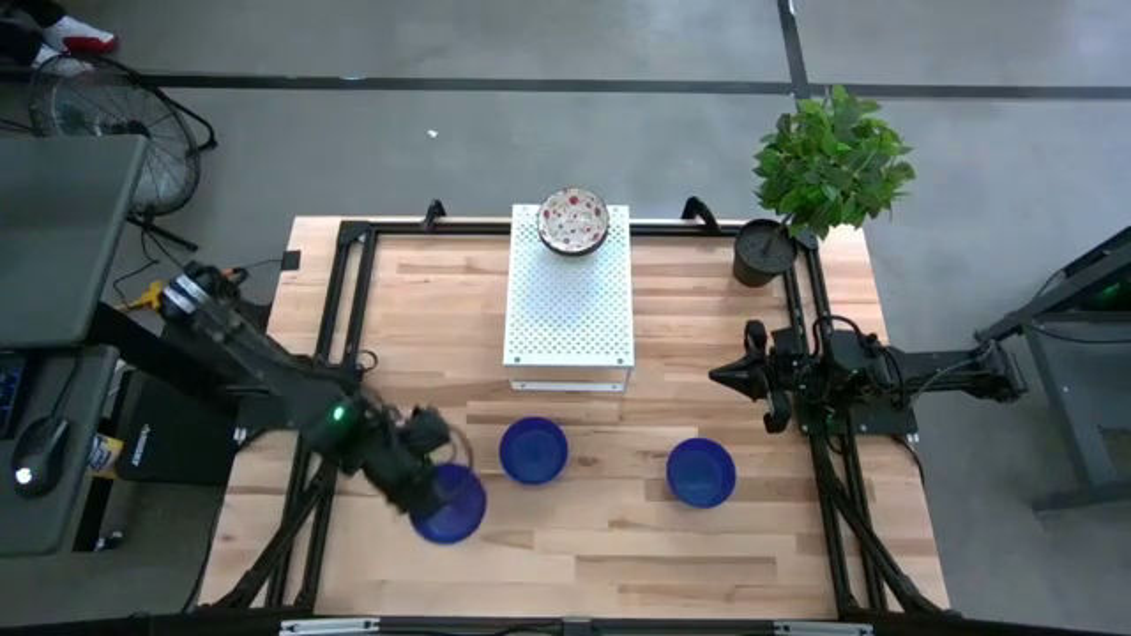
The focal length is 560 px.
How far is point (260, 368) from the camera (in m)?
0.638
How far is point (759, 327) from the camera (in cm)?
91.0
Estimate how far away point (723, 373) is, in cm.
87.3
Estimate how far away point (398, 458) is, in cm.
66.4
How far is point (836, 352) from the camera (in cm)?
78.5
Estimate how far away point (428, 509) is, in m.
0.738
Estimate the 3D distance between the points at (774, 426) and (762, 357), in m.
0.111
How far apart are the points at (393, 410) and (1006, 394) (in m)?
0.954
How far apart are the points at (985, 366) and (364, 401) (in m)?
0.897
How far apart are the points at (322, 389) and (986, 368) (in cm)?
94.3
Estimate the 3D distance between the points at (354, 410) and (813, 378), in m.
0.652
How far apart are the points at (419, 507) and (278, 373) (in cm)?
25.2
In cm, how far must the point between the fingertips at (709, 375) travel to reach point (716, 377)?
1.1
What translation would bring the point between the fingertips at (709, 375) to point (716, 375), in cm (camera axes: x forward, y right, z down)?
-0.9, 0.9, -0.1
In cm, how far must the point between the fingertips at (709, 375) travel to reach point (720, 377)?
1.7
